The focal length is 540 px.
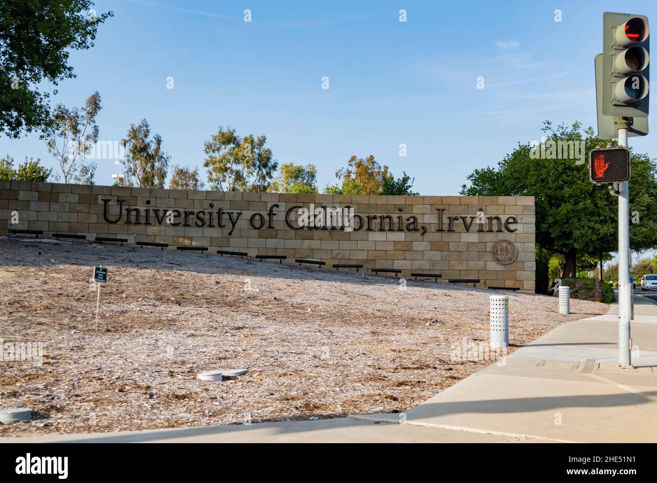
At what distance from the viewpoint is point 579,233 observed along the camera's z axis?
32.7 m

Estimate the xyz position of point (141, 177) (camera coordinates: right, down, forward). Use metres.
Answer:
(-22.92, -7.83, 65.90)

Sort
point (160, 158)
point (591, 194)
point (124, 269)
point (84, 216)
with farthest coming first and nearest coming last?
point (160, 158)
point (591, 194)
point (84, 216)
point (124, 269)

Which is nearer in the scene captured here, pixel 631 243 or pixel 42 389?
pixel 42 389

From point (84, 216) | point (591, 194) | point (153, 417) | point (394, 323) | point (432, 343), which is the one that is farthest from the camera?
point (591, 194)

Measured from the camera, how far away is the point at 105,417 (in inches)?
211

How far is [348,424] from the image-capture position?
5066mm

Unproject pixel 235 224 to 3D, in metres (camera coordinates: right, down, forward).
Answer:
(-4.23, -0.77, 24.53)

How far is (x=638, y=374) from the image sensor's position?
25.3 ft

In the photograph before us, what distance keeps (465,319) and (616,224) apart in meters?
22.7

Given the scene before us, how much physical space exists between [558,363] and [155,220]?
764 inches

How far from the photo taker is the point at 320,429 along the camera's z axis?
4.86 meters

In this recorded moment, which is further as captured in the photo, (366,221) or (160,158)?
(160,158)

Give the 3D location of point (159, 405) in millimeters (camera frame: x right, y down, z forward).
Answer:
(-1807, 1752, 5751)

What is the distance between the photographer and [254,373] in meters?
7.31

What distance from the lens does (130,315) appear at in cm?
1137

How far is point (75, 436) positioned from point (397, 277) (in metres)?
21.1

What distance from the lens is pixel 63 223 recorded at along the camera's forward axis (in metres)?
23.3

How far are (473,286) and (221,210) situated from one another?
39.6ft

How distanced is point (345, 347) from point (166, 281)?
7.57 m

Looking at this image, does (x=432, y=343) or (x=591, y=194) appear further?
(x=591, y=194)

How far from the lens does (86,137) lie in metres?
60.1

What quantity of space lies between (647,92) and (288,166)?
7361 centimetres
